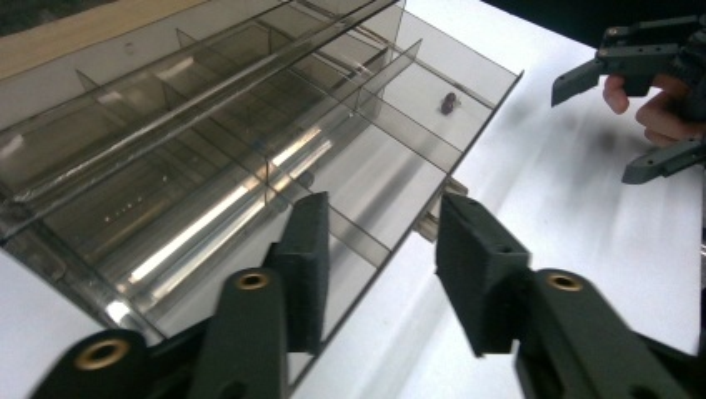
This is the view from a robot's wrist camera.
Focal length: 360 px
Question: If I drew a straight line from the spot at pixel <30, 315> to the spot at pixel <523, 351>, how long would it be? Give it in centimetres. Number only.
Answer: 23.1

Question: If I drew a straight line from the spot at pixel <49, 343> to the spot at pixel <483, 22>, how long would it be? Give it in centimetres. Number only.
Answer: 49.9

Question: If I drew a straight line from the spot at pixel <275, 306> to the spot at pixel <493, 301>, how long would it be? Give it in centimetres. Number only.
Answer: 4.5

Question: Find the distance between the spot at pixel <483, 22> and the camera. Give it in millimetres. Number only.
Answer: 440

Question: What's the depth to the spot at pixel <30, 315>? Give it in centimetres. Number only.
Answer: 18.4

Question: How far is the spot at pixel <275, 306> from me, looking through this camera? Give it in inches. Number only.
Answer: 2.5

